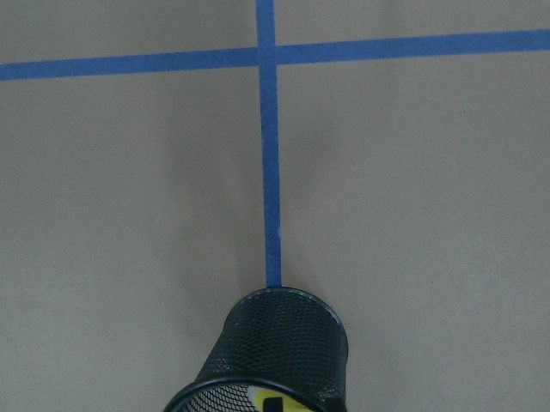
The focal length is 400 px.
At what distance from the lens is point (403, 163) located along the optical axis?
22.3 centimetres

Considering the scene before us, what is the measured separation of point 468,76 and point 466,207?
2.76 inches

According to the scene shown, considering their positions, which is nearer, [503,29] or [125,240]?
[503,29]

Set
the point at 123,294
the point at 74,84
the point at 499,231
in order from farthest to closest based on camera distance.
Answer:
the point at 123,294 → the point at 74,84 → the point at 499,231

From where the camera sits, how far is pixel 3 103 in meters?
0.26

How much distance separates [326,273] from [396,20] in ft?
0.48

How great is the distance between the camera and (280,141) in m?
0.23

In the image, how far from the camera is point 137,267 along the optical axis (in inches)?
10.46

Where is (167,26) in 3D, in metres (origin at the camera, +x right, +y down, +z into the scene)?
(-0.062, -0.104, 0.228)

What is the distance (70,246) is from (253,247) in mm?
128

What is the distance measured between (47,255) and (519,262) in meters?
0.30

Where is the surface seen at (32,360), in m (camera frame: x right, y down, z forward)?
(-0.183, 0.115, 0.299)

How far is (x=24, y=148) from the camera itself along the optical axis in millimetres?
260

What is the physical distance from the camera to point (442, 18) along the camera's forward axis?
0.20 meters

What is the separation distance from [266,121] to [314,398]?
0.480 ft

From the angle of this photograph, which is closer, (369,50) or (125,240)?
(369,50)

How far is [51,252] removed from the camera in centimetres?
27.4

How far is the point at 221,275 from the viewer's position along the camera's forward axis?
10.12 inches

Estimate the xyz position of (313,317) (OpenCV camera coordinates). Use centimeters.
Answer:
(2.2, 6.2, 22.7)

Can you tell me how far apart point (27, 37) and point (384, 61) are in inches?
8.40

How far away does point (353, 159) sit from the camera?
22.7cm

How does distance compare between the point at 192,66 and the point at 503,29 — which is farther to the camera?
the point at 192,66

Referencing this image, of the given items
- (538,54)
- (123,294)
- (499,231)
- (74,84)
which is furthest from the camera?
(123,294)
